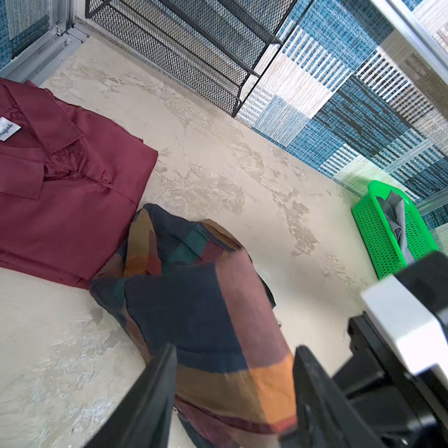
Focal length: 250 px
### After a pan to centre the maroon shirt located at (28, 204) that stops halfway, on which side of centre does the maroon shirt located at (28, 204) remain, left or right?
left

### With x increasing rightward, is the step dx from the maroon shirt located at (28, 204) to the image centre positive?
yes

